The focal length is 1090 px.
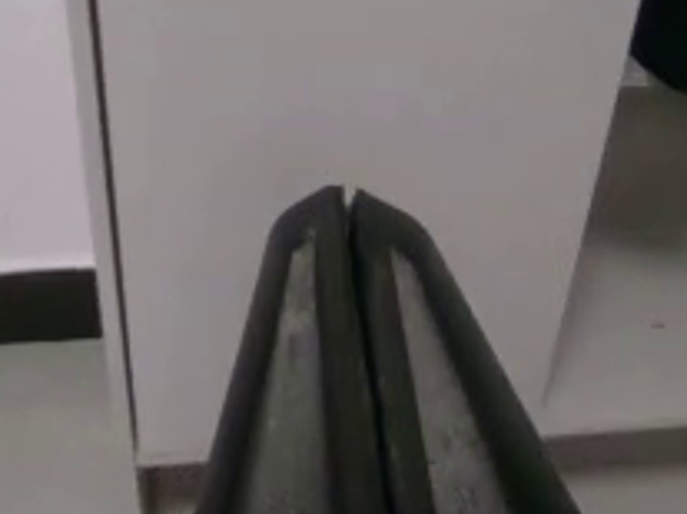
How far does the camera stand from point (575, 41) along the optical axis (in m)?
0.488

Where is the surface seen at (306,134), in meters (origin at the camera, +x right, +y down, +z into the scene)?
(-0.017, -0.055, 0.489)

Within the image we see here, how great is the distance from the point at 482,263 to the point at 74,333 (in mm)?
407

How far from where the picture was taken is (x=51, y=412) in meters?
0.800

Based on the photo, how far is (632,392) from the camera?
2.258 ft

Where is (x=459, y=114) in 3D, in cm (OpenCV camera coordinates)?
(5.2, -6.5, 50.0)

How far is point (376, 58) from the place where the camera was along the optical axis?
0.472 m

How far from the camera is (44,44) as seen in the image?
0.709 meters

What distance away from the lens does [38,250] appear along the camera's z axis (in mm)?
807

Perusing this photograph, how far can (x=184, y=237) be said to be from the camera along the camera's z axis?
509 mm

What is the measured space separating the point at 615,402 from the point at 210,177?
1.053 ft

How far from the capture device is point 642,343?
719 mm

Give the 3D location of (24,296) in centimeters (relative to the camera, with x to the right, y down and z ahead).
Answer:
(-24.5, 3.1, 81.8)

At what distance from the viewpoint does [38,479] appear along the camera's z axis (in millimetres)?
757
